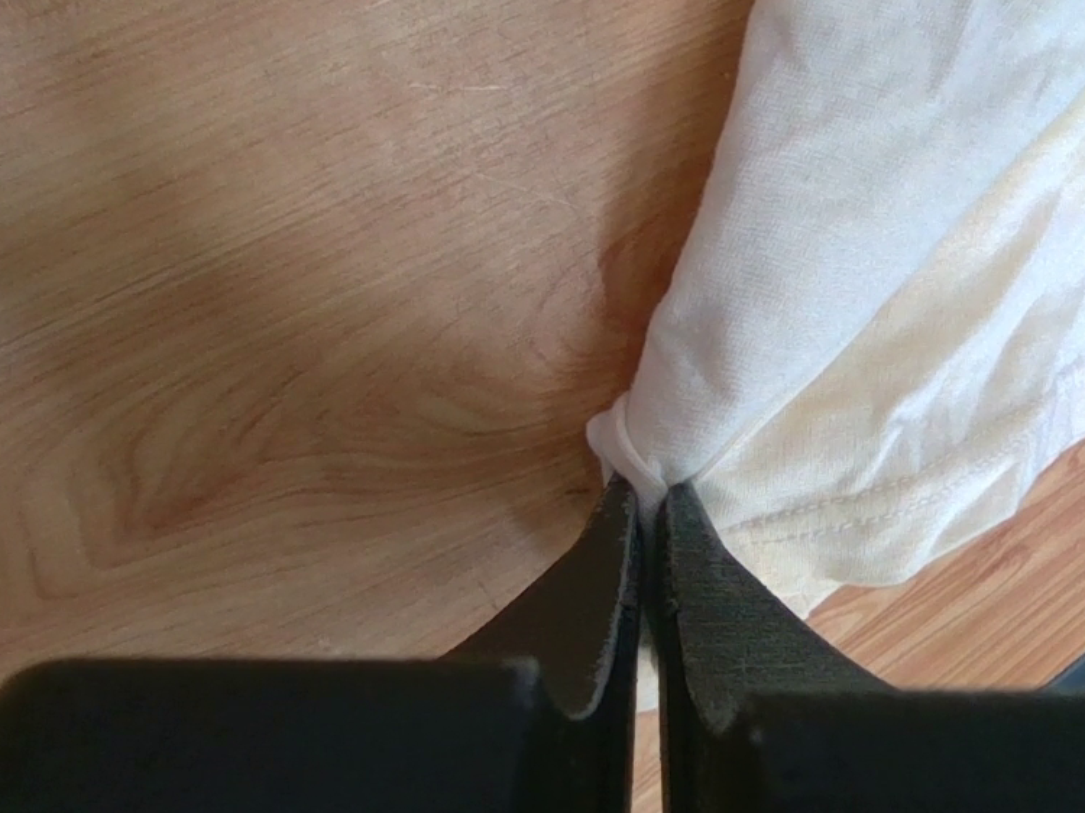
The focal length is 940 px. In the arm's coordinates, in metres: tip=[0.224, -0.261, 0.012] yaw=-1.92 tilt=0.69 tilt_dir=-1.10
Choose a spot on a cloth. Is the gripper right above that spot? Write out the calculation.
Cloth: pixel (1078, 29)
Where the gripper would land: (635, 476)
Offset right in the image: about 0.078 m
Offset up in the image: about 0.069 m
Image right, in the arm's axes = (cos(yaw), sin(yaw)) = (cos(-1.92), sin(-1.92)) = (-0.342, -0.940)
Image up, in the arm's axes = (-sin(yaw), cos(yaw)) = (0.940, -0.342)
Move = offset right * image right + offset up * image up = 0.078 * (-0.342, -0.940) + 0.069 * (0.940, -0.342) = (0.038, -0.097) m
Goal = tip + move = (0.224, -0.261) + (0.038, -0.097) = (0.262, -0.358) m
Distance to move = sqrt(0.038^2 + (-0.097)^2) = 0.104 m
Lined up (within 0.02 m)? 0.104 >= 0.02, so no
